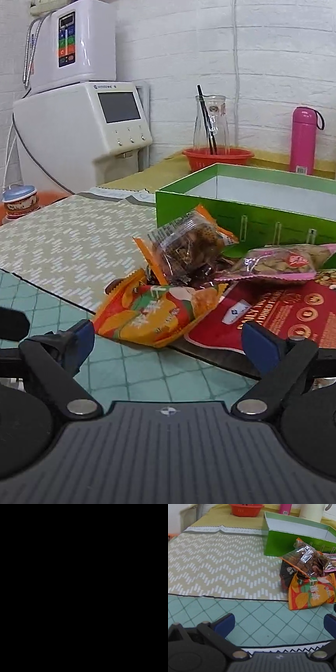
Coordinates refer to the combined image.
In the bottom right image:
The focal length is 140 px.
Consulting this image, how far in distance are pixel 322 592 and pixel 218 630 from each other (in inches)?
7.40

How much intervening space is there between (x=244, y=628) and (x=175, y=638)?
11.8cm

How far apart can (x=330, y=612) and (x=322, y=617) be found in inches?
1.02

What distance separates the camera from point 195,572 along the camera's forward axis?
26.6 centimetres

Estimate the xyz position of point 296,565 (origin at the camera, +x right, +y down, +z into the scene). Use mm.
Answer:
(85, -44, 250)

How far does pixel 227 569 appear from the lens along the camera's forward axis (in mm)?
282

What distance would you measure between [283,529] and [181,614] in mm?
453

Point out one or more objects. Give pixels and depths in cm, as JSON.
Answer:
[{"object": "open green box", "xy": [279, 541], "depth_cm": 30.7}, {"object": "orange pack", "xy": [310, 594], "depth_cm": 22.2}]

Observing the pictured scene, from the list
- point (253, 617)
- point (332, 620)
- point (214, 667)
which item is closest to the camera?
point (214, 667)

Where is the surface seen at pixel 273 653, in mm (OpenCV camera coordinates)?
(9, 32, 61)

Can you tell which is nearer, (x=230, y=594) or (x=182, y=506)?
(x=230, y=594)

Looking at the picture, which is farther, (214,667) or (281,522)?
(281,522)

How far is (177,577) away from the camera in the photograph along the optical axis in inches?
9.94

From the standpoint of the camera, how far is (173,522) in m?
0.542

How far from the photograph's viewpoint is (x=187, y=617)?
0.190m

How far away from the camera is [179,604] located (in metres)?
0.206

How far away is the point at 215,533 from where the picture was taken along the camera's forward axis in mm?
418

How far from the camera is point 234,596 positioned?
22.9 centimetres
